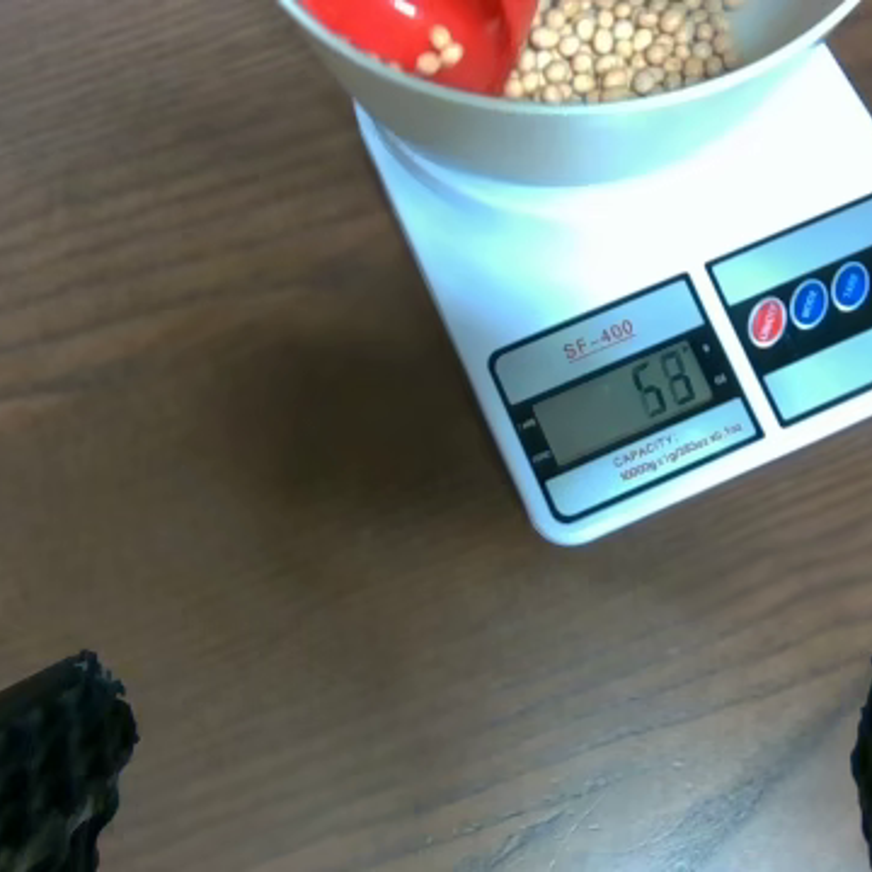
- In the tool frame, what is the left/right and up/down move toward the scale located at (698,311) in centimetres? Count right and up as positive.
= 6.1, 0.2
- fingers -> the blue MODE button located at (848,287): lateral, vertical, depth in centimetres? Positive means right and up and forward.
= 10.8, 0.8, 16.5
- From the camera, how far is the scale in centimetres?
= 23.8
